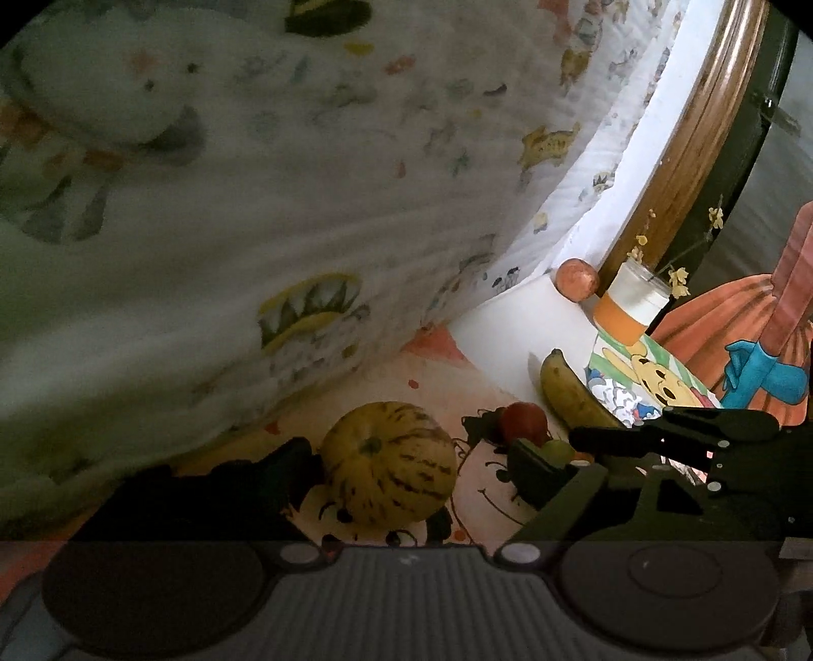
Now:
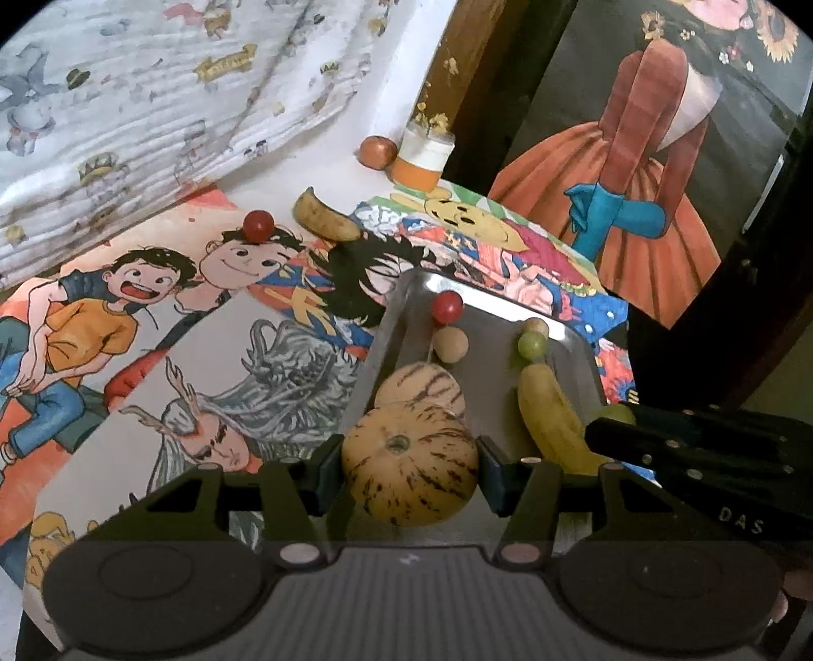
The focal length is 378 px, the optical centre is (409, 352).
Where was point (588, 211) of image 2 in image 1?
[742, 370]
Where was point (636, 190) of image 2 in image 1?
[789, 353]
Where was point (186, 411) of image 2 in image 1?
out of view
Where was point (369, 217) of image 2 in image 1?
[604, 395]
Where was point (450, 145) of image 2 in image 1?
[666, 298]
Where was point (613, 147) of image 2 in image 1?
[779, 304]
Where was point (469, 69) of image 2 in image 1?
[687, 203]
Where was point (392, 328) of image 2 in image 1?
hidden
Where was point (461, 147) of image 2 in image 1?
hidden
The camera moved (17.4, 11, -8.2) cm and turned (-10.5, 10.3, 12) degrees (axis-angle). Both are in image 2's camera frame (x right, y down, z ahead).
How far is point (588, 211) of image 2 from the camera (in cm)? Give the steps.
Match in image 1: (742, 370)
Lens distortion: too large to triangulate
Estimated depth ≈ 76.1 cm
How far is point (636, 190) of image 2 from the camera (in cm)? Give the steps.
Match in image 1: (789, 353)
Lens distortion: too large to triangulate
Estimated depth ≈ 68.5 cm
